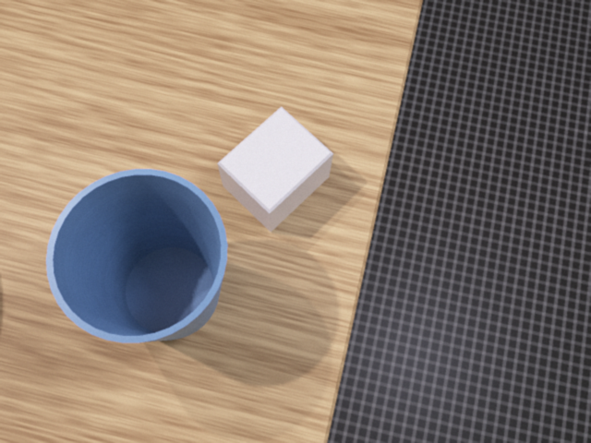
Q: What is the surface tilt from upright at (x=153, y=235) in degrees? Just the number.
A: 8
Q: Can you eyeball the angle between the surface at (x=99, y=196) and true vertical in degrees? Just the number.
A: 8
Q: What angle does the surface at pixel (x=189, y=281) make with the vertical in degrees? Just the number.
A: 90
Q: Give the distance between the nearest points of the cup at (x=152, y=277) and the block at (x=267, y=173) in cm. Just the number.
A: 3.3
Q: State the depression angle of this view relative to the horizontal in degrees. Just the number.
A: 72
